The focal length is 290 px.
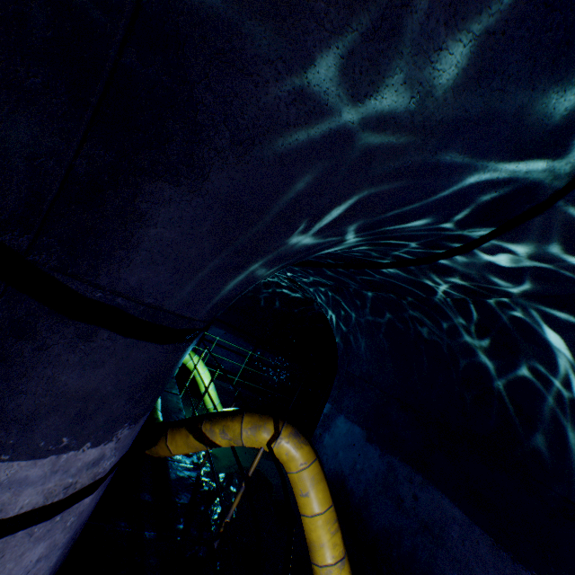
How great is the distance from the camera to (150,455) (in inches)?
161

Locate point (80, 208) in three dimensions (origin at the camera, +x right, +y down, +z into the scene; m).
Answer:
(-0.88, -0.34, 1.23)

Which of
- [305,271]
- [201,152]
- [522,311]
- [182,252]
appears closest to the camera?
[201,152]

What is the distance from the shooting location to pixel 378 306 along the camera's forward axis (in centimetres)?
568

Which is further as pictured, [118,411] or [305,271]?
[305,271]

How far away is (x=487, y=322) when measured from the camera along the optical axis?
11.8 ft

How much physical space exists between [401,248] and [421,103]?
191 cm

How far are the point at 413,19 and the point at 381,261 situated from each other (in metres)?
3.13

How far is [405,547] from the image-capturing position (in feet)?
14.6

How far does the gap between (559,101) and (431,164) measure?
1.66ft

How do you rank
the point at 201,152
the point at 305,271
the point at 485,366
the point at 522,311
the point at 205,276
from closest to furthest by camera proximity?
the point at 201,152 < the point at 205,276 < the point at 522,311 < the point at 485,366 < the point at 305,271

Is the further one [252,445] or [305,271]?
[305,271]

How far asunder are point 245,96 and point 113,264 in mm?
952

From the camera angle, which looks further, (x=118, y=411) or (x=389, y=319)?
(x=389, y=319)

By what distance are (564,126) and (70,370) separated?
2.59 m

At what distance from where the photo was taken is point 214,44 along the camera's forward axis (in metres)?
0.98

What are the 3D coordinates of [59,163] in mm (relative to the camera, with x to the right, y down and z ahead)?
(-897, -486, 1132)

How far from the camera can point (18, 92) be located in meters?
1.01

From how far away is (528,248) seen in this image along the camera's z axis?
203 cm

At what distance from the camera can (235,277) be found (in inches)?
78.3

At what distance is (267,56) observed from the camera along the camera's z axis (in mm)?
1011

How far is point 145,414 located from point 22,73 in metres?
2.23

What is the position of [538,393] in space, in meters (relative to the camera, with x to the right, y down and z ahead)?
(2.94, 1.25, 3.37)
